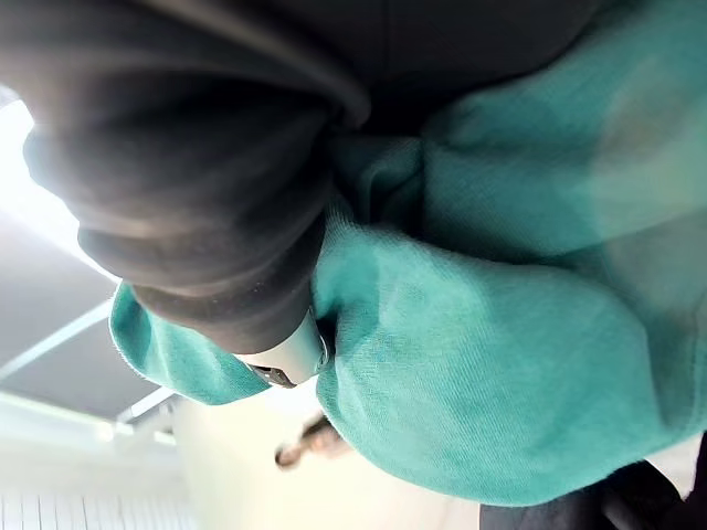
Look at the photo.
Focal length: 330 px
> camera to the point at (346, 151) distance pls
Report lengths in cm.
7.0 cm.
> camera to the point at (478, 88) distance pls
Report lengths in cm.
6.6 cm.
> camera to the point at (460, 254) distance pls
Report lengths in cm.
7.4 cm.
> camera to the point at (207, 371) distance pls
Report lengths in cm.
10.9 cm.
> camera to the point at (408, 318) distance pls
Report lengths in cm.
8.4 cm.
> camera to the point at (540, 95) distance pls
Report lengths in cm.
6.4 cm.
